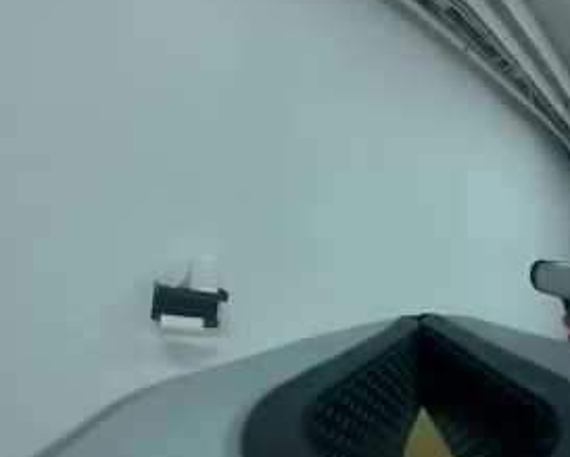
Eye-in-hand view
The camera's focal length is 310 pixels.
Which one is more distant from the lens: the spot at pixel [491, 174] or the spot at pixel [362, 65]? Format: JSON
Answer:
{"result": "spot at pixel [491, 174]"}
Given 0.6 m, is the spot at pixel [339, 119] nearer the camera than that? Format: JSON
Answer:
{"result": false}
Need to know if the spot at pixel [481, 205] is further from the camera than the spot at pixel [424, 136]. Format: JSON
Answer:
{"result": true}
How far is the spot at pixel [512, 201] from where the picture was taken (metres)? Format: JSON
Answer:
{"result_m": 1.81}
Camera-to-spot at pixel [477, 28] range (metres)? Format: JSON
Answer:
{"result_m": 1.37}
